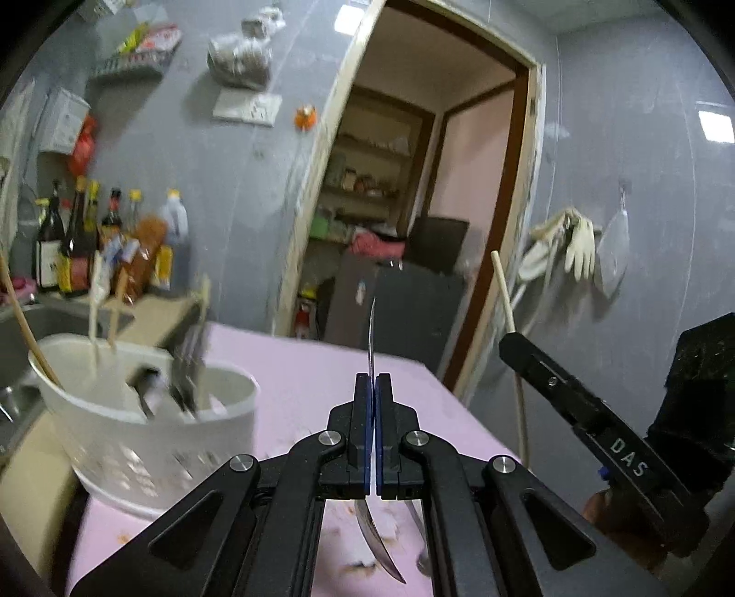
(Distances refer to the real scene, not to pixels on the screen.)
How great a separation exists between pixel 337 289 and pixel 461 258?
0.70 m

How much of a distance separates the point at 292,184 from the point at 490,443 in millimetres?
703

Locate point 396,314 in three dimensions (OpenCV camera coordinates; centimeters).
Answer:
(12.0, 1.9, 125.6)

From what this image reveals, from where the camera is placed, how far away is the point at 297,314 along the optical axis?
1710 mm

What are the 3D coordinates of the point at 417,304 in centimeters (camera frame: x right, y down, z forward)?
(22.1, -2.4, 128.7)

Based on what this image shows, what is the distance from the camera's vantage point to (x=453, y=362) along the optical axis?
3.660 feet

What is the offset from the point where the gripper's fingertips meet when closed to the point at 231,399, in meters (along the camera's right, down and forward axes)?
(-0.099, 0.030, 0.049)

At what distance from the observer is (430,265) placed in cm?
146.9

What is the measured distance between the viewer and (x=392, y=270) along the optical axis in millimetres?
1188

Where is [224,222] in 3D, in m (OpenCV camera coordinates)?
(-0.364, -0.220, 0.623)

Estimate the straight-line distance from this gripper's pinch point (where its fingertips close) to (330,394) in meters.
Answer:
0.28

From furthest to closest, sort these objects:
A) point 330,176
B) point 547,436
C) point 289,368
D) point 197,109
point 330,176, point 547,436, point 197,109, point 289,368

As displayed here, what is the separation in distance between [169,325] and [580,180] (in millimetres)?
1276

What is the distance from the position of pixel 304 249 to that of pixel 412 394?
48.1cm

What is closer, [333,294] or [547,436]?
[547,436]

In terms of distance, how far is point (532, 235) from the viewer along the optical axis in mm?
839

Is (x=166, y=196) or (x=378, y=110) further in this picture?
(x=378, y=110)

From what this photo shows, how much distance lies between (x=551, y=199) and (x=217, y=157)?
1129 millimetres

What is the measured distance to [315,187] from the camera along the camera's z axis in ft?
2.21

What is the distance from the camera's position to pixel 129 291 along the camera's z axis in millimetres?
449

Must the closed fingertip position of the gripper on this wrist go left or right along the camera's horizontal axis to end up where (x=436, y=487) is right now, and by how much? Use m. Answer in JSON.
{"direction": "right", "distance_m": 0.017}

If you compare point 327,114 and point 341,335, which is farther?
point 341,335

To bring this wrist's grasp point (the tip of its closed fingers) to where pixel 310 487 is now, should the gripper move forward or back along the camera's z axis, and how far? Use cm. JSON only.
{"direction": "back", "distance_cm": 7.2}

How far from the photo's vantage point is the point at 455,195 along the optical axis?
1.55 meters

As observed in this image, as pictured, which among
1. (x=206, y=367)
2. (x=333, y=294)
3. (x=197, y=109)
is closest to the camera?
(x=206, y=367)

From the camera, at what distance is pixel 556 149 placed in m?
0.81

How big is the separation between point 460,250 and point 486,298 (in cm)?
48.3
